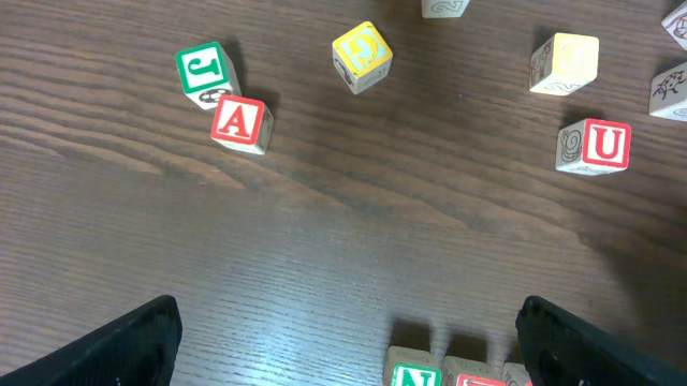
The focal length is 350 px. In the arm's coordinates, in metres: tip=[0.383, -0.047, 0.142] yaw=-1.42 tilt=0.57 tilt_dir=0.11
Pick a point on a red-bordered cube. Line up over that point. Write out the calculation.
Red-bordered cube: pixel (244, 119)
Going straight down, the gripper lands at: (339, 265)
Gap right in the image ≈ -0.063 m
Gap up in the image ≈ 0.093 m
Image right, in the arm's axes = (cos(yaw), sin(yaw)) = (cos(-1.42), sin(-1.42)) = (0.150, -0.989)
Image up, in the arm's axes = (-sin(yaw), cos(yaw)) = (0.989, 0.150)
Move = gap right · image right + gap up · image up = -0.063 · (0.150, -0.989) + 0.093 · (0.989, 0.150) = (0.083, 0.076) m
New position = tip + move = (0.383, -0.047) + (0.083, 0.076) = (0.466, 0.029) m
Distance to move = √(0.083² + 0.076²) = 0.113 m
Already lined up (within 0.02 m)? 0.113 ≥ 0.02, so no
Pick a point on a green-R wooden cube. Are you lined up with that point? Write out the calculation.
Green-R wooden cube: pixel (206, 69)
Going straight down, the gripper lands at: (339, 265)
Gap right in the image ≈ -0.088 m
Gap up in the image ≈ 0.128 m
Image right, in the arm's axes = (cos(yaw), sin(yaw)) = (cos(-1.42), sin(-1.42)) = (0.150, -0.989)
Image up, in the arm's axes = (-sin(yaw), cos(yaw)) = (0.989, 0.150)
Move = gap right · image right + gap up · image up = -0.088 · (0.150, -0.989) + 0.128 · (0.989, 0.150) = (0.113, 0.106) m
New position = tip + move = (0.383, -0.047) + (0.113, 0.106) = (0.496, 0.059) m
Distance to move = √(0.113² + 0.106²) = 0.155 m
Lined up (within 0.02 m)? 0.155 ≥ 0.02, so no
